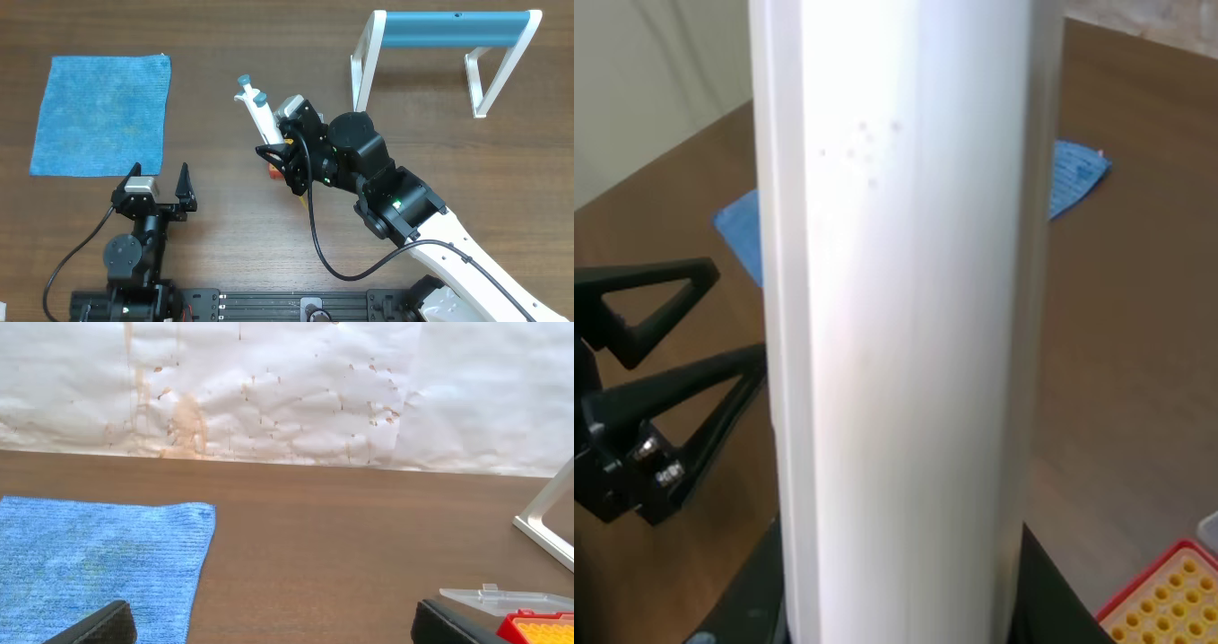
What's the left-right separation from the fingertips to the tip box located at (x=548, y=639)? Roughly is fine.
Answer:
right 20 cm
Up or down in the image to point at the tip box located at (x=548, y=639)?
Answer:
down
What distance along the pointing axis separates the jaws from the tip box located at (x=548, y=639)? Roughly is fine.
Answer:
about 10 cm
